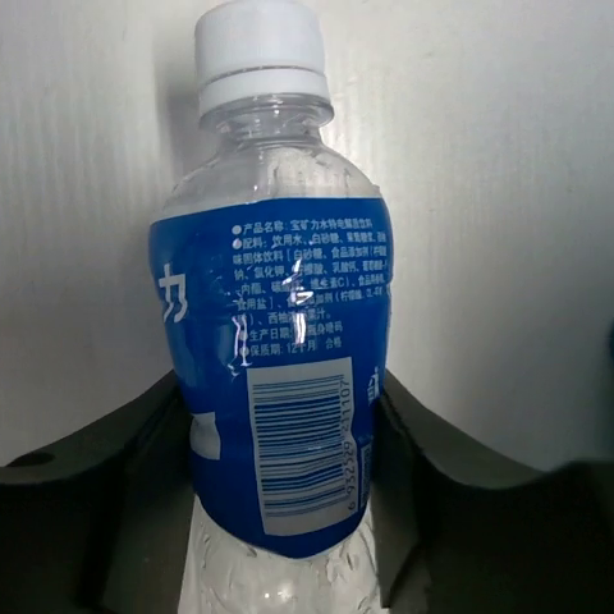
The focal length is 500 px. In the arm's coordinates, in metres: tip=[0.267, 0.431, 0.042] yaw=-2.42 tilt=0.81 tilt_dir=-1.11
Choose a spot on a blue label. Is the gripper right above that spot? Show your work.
Blue label: at (276, 422)
Where the gripper would land: (287, 370)
Offset right in the picture: about -0.014 m
Offset up in the picture: about 0.001 m
Picture right, in the arm's axes = (cos(yaw), sin(yaw)) = (cos(-2.42), sin(-2.42)) = (-0.751, -0.661)
Picture up, in the arm's axes = (-sin(yaw), cos(yaw)) = (0.661, -0.751)
Move = offset right * picture right + offset up * picture up = -0.014 * (-0.751, -0.661) + 0.001 * (0.661, -0.751) = (0.011, 0.009) m
New position = tip + move = (0.267, 0.431) + (0.011, 0.009) = (0.278, 0.440) m
Length of the move = sqrt(0.011^2 + 0.009^2) = 0.014 m
Lined up (within 0.02 m)? 0.014 < 0.02, so yes
